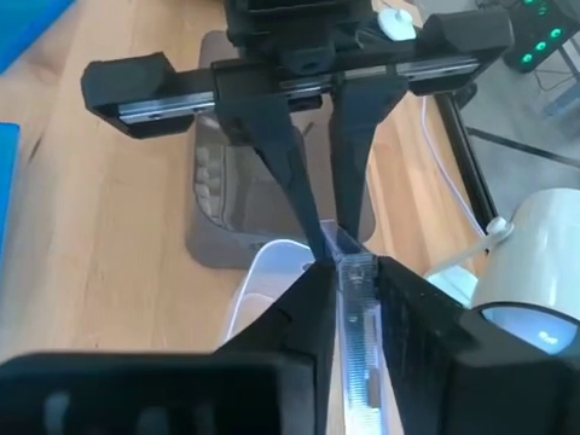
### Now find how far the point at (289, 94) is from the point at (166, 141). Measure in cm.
21.1

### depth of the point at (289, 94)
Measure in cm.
18.6

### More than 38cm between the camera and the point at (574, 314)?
Nope.

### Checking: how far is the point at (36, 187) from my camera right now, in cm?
30.0

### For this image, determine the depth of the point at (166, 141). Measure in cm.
36.4

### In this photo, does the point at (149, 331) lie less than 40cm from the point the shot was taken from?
Yep.

